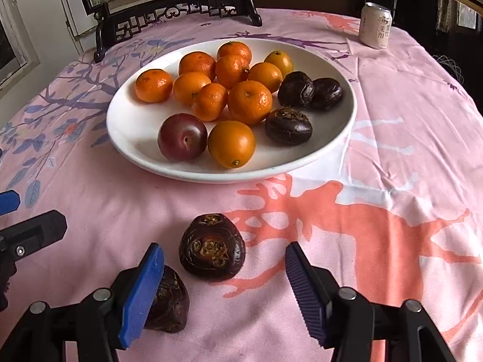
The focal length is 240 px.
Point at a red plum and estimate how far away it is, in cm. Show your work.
Position in the image: (182, 137)
Edges: (157, 137), (207, 137)
Size in the image = 207 − 157 = 50 px
Physical size ≈ 3.9 cm
Distance from the camera = focal length × physical size / size in the image = 240 × 3.9 / 50 = 18.7 cm
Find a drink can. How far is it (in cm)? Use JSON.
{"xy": [376, 26], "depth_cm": 31.4}
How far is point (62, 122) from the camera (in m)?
0.298
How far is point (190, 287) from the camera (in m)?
0.146
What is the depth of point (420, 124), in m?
0.208
